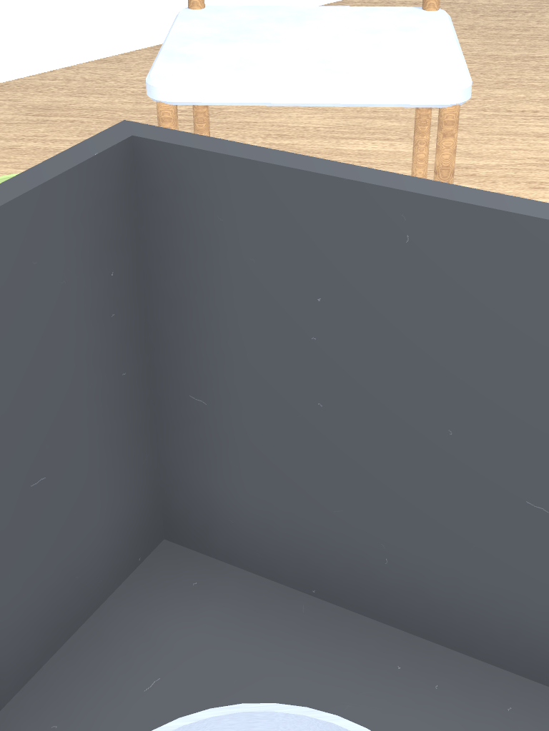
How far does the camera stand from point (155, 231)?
1.164 ft

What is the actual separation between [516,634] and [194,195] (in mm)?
179

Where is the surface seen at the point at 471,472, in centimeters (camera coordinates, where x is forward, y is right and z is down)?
(33.8, 6.1, 3.4)

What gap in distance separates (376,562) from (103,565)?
0.099 metres

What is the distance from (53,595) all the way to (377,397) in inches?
5.12

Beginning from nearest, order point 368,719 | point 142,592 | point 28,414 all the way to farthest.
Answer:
point 28,414, point 368,719, point 142,592

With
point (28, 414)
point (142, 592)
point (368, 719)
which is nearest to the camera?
point (28, 414)

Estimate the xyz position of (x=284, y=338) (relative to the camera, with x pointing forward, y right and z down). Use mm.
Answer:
(350, 3, -9)

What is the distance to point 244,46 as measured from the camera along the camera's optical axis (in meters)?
1.576

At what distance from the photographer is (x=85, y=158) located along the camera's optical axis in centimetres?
32.4

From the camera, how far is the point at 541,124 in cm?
262.0

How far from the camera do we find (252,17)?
67.46 inches

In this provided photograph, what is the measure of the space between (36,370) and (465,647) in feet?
0.574

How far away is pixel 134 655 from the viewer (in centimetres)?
37.8

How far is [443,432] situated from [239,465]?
8.5 centimetres

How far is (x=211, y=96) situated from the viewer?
1.436 meters

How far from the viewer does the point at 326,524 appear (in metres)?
0.381

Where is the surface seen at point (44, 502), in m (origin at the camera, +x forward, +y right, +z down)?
(0.350, -0.074, 0.044)

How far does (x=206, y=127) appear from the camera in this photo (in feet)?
6.125

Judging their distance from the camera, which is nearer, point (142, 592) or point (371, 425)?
point (371, 425)

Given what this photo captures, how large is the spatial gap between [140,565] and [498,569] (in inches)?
5.55

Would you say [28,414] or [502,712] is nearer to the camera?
[28,414]
